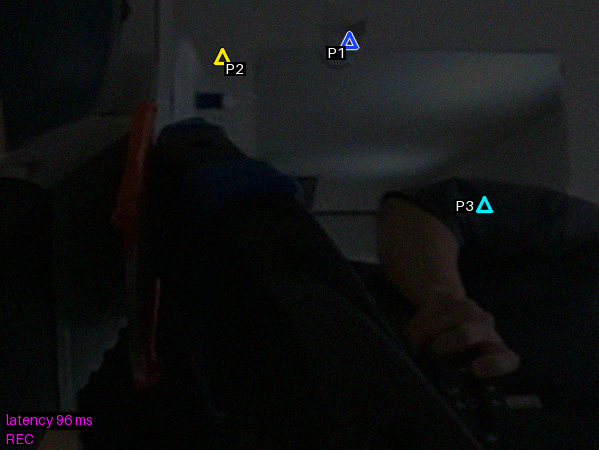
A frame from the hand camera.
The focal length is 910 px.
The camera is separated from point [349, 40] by 2.955 metres.
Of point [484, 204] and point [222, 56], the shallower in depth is point [484, 204].
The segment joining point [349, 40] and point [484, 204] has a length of 1.964 metres.
